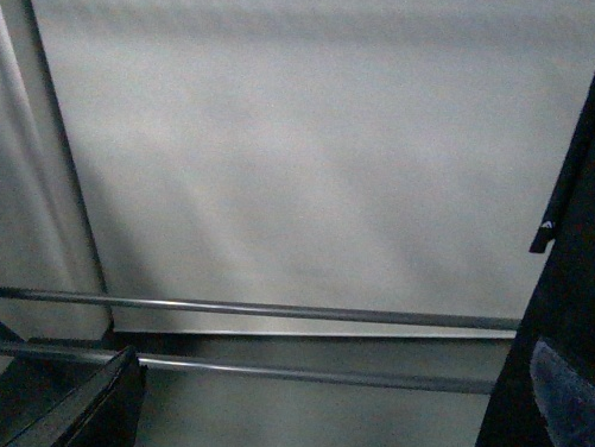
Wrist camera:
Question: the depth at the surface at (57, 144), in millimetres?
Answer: 1166 millimetres

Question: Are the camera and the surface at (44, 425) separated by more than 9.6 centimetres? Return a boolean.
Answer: false

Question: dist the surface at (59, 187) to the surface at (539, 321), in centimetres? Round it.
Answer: 110 centimetres

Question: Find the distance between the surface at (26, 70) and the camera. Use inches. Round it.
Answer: 41 inches

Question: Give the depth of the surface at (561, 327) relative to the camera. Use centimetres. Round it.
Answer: 60 centimetres

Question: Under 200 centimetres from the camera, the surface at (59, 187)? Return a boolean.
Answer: true

